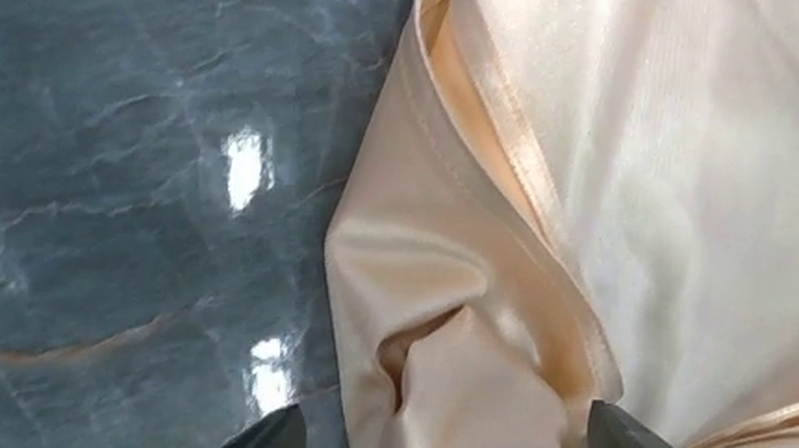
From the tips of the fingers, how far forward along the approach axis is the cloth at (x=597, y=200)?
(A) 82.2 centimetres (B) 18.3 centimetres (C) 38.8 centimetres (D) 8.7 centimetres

(D) 8.7 centimetres

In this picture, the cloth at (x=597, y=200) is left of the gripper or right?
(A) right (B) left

(A) right

